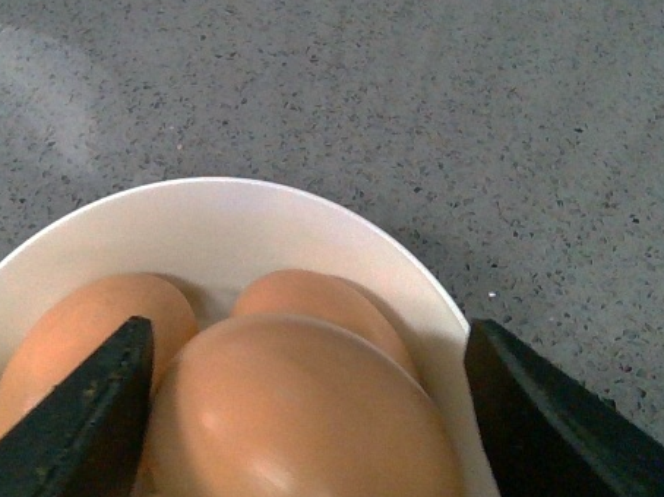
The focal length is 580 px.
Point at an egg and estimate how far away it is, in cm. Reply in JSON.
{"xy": [293, 439], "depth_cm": 8.3}
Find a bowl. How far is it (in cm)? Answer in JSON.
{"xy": [212, 234], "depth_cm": 15.0}
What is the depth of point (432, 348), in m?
0.127
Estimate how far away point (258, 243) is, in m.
0.149
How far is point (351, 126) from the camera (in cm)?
22.8
